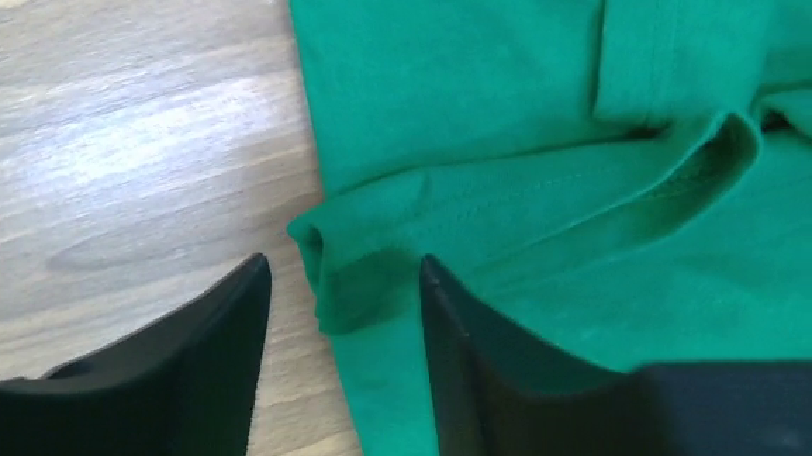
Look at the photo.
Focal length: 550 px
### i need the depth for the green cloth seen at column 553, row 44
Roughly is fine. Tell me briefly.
17 cm or so.

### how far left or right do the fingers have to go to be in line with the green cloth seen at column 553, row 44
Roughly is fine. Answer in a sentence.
I'd say 7 cm to the right.

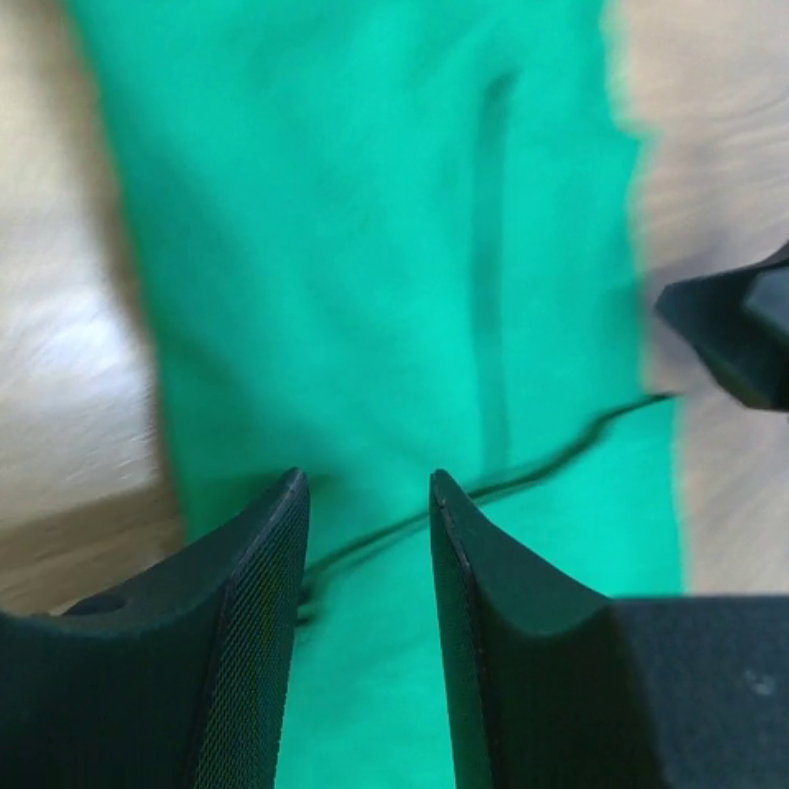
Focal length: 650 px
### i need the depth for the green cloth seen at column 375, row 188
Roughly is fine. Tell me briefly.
18 cm or so.

